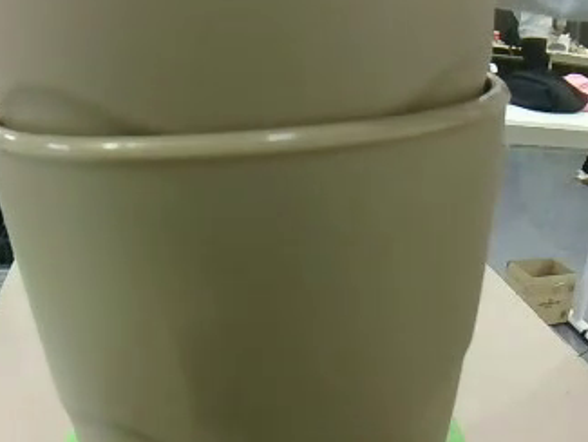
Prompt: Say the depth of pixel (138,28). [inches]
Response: I'd estimate 2.3 inches.

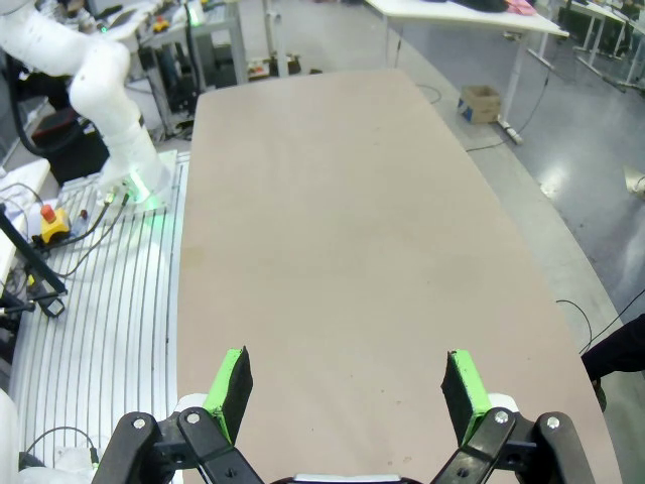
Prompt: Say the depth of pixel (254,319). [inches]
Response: I'd estimate 20.8 inches.

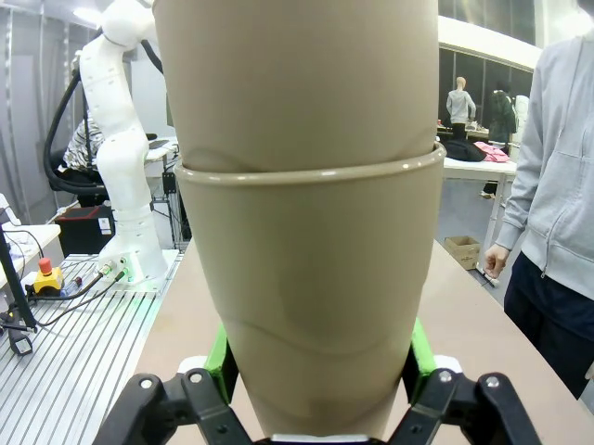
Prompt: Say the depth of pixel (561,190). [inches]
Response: I'd estimate 21.3 inches.

